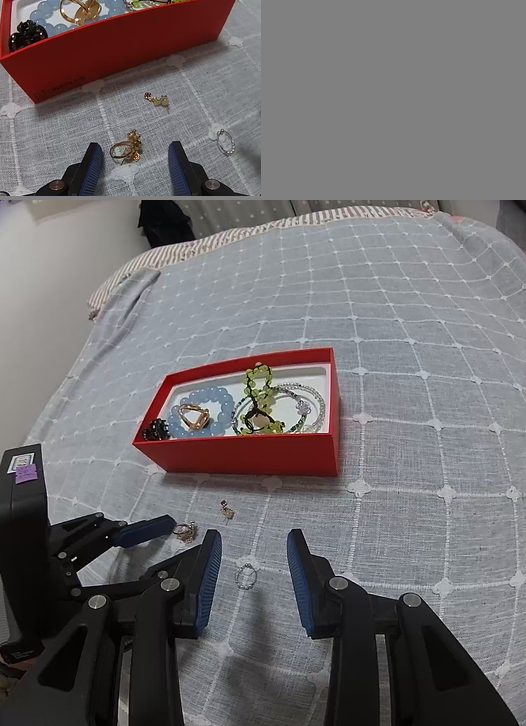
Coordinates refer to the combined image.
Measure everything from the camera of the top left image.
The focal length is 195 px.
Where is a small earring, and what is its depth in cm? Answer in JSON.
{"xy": [158, 100], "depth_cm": 14.5}
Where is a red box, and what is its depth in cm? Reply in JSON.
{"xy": [126, 47], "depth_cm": 13.5}
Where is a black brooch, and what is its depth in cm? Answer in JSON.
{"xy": [26, 38], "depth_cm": 10.3}
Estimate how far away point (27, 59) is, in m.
0.101
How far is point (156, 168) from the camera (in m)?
0.119
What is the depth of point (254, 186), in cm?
11.0
